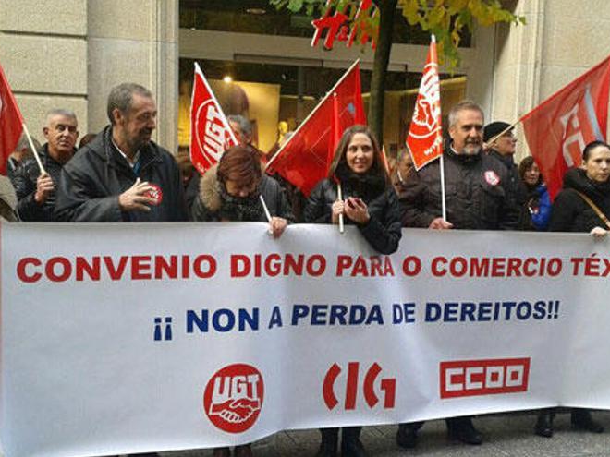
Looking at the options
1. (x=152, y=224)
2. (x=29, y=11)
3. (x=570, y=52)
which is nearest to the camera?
(x=152, y=224)

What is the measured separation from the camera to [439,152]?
4729 mm

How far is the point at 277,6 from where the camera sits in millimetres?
6332

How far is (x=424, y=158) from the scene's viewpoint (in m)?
4.88

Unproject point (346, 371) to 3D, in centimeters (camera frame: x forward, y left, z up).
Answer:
(429, -22, -78)

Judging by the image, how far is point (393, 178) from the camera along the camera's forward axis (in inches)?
257

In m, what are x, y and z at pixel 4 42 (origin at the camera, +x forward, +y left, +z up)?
(7.36, 2.75, 1.70)

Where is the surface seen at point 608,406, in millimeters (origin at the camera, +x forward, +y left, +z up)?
(4863, -1884, -1107)

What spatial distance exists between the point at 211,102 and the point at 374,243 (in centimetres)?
124

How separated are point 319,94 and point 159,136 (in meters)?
2.35

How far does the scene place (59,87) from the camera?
753 cm

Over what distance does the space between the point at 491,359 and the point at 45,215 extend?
2709 millimetres

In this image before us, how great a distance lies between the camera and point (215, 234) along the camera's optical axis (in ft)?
12.9

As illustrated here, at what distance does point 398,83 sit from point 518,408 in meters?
5.88

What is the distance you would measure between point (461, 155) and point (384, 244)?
1.00 metres

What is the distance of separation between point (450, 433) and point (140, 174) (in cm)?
246

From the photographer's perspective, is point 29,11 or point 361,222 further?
point 29,11

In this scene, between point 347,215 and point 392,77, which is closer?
point 347,215

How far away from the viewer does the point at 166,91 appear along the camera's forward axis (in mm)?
8018

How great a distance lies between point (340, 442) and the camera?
15.6ft

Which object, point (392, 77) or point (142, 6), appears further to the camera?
point (392, 77)

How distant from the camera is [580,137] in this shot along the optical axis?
224 inches

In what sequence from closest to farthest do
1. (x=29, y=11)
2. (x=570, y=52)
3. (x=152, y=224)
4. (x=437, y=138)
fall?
1. (x=152, y=224)
2. (x=437, y=138)
3. (x=29, y=11)
4. (x=570, y=52)
